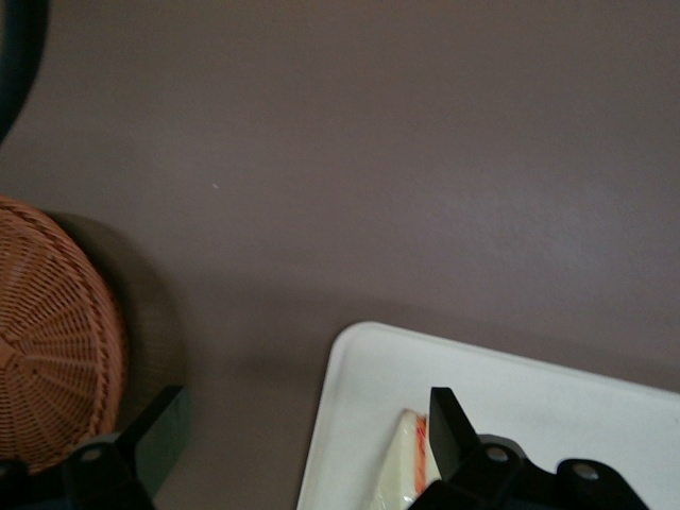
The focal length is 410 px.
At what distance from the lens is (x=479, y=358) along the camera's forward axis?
34.7 centimetres

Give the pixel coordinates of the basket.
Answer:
(53, 361)

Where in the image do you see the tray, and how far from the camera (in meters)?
(553, 394), 0.340 meters

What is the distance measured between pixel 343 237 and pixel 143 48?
0.260 meters

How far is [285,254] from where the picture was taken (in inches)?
14.52

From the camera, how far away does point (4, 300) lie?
0.383 meters

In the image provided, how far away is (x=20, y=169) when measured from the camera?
40.1 cm

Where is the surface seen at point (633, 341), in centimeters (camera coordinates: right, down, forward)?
(23.7, 6.6, 33.3)

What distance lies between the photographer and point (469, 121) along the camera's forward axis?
0.348 metres

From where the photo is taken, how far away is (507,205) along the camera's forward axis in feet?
1.131

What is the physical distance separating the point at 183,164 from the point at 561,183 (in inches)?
13.06

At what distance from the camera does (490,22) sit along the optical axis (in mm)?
345

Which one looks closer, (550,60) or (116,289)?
(550,60)

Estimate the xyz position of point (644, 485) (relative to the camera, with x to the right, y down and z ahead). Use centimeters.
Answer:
(24.3, 18.1, 33.2)

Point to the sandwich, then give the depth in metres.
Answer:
(404,469), 0.347 metres

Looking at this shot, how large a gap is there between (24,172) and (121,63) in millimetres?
144

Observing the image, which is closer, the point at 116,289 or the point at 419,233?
the point at 419,233

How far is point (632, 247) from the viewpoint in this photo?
1.092 ft

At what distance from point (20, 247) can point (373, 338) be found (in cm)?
34.1
